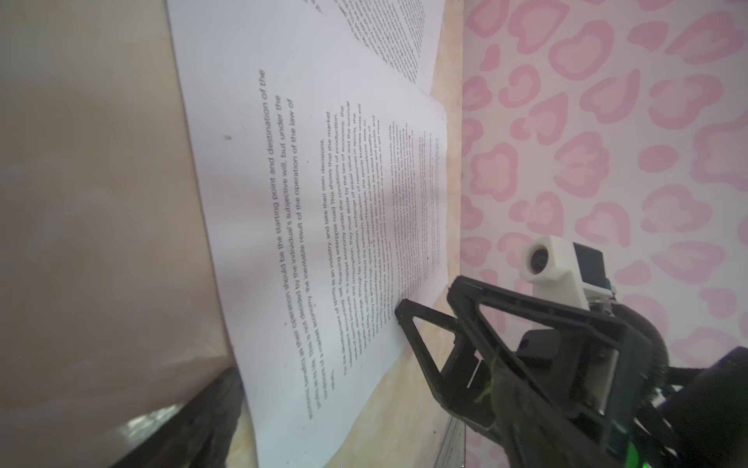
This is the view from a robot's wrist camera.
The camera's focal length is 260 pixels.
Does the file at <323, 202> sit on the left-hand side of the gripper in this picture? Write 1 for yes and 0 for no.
1
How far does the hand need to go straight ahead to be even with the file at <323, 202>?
Around 7cm
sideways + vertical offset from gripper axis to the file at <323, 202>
2cm to the left, 4cm up
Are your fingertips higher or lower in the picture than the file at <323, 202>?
Lower
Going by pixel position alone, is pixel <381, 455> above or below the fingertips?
Below
